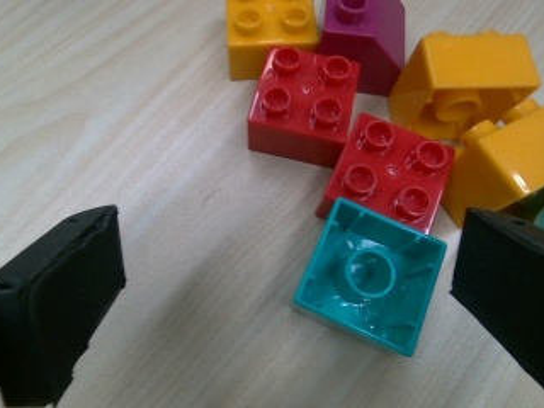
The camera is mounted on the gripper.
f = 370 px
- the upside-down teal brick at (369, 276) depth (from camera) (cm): 10.7
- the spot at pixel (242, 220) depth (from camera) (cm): 12.6
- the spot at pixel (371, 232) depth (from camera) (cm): 10.9
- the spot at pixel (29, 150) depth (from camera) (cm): 13.1
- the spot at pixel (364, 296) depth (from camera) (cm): 10.1
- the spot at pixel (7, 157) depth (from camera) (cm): 13.0
